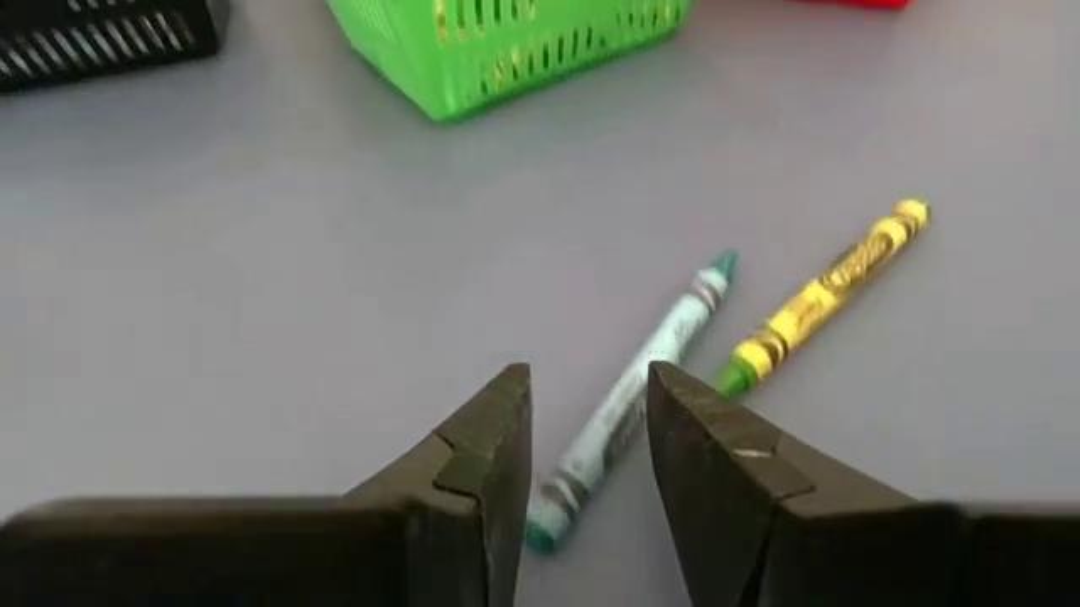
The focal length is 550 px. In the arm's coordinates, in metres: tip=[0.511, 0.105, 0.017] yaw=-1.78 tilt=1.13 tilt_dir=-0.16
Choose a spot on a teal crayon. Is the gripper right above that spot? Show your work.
Teal crayon: pixel (628, 405)
Going straight down, the gripper lands at: (594, 432)
Gap right in the image ≈ 0.008 m
Gap up in the image ≈ 0.006 m
Image right, in the arm's axes = (cos(yaw), sin(yaw)) = (cos(-1.78), sin(-1.78)) = (-0.208, -0.978)
Image up, in the arm's axes = (-sin(yaw), cos(yaw)) = (0.978, -0.208)
Move = gap right × image right + gap up × image up = 0.008 × (-0.208, -0.978) + 0.006 × (0.978, -0.208) = (0.004, -0.009) m
Goal = tip + move = (0.511, 0.105) + (0.004, -0.009) = (0.515, 0.096) m
Distance to move = √(0.004² + (-0.009)²) = 0.010 m
Lined up (within 0.02 m)? 0.010 < 0.02, so yes
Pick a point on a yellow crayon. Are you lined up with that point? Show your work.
Yellow crayon: pixel (829, 290)
Going straight down, the gripper lands at: (594, 432)
Gap right in the image ≈ 0.059 m
Gap up in the image ≈ 0.033 m
Image right, in the arm's axes = (cos(yaw), sin(yaw)) = (cos(-1.78), sin(-1.78)) = (-0.208, -0.978)
Image up, in the arm's axes = (-sin(yaw), cos(yaw)) = (0.978, -0.208)
Move = gap right × image right + gap up × image up = 0.059 × (-0.208, -0.978) + 0.033 × (0.978, -0.208) = (0.020, -0.065) m
Goal = tip + move = (0.511, 0.105) + (0.020, -0.065) = (0.531, 0.040) m
Distance to move = √(0.020² + (-0.065)²) = 0.068 m
Lined up (within 0.02 m)? 0.068 ≥ 0.02, so no
